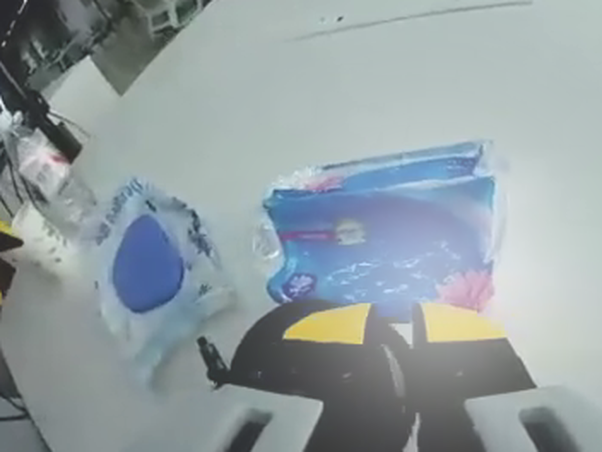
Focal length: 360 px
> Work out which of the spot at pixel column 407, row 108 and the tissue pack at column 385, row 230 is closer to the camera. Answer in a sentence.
Of the two, the spot at pixel column 407, row 108 and the tissue pack at column 385, row 230, the one nearest the camera is the tissue pack at column 385, row 230.
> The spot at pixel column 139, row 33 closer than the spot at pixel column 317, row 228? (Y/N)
N
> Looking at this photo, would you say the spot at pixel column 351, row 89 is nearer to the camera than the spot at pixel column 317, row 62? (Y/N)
Y
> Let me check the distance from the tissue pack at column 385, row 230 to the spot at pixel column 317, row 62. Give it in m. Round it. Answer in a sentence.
The Euclidean distance from the tissue pack at column 385, row 230 to the spot at pixel column 317, row 62 measures 0.24 m.
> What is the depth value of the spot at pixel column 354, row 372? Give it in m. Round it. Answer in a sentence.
Measured from the camera, the spot at pixel column 354, row 372 is 0.08 m away.
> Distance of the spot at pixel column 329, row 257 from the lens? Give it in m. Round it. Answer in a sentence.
The camera sees the spot at pixel column 329, row 257 at a depth of 0.21 m.
